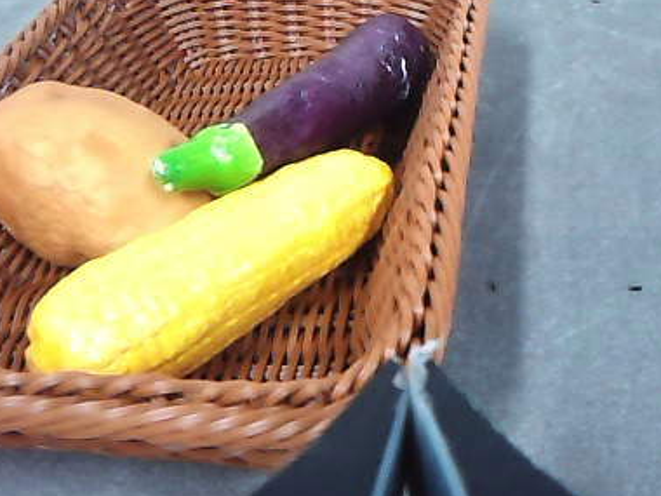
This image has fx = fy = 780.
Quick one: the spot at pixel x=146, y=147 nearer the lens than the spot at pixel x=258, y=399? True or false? False
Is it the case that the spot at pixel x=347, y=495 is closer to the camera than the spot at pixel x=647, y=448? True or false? True
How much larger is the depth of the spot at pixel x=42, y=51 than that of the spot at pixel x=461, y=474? ~24.9 cm
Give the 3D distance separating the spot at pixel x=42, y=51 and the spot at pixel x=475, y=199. ~18.9 cm
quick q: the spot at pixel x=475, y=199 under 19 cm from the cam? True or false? False
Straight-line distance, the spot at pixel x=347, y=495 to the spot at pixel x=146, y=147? ~19.5 cm
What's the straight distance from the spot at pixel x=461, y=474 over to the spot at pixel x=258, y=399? ~9.8 cm
